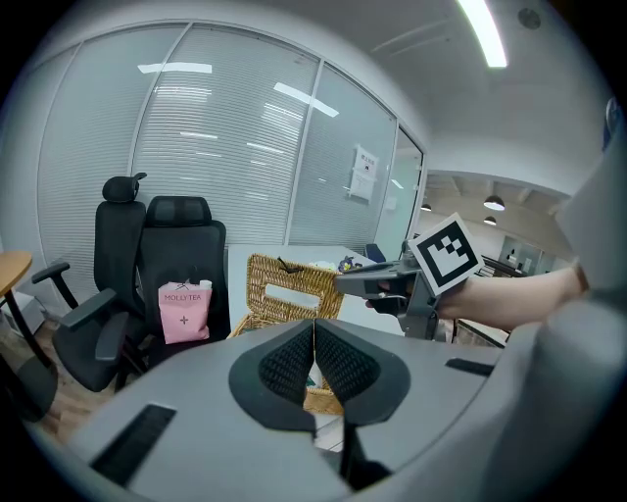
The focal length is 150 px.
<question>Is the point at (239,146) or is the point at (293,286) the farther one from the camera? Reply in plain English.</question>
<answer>That's the point at (239,146).</answer>
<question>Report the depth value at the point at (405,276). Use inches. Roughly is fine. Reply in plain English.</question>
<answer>6 in, roughly.</answer>
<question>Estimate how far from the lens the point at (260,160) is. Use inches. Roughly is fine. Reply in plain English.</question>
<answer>I'd estimate 34 in.</answer>
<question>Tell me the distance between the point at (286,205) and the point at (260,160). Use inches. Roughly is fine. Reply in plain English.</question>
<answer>Roughly 14 in.</answer>
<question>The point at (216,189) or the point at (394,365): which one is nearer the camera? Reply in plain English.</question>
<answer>The point at (394,365) is nearer.</answer>
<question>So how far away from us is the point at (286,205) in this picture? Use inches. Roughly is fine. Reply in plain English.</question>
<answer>Maybe 41 in.</answer>
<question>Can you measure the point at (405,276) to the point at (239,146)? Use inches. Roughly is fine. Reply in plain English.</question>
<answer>That's roughly 42 in.</answer>
